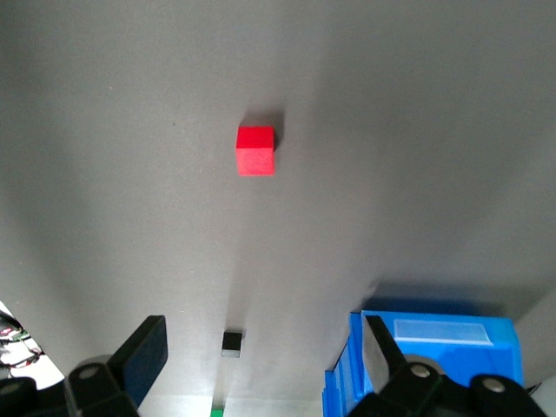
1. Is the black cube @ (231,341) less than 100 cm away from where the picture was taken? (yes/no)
Yes.
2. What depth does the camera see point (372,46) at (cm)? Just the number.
28.9
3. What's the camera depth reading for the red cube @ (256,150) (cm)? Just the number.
31.5
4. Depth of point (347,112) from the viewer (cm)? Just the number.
33.1
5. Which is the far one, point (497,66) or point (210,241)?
point (210,241)
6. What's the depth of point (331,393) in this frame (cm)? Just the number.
74.7
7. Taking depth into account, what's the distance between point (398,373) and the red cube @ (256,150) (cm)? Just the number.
24.2
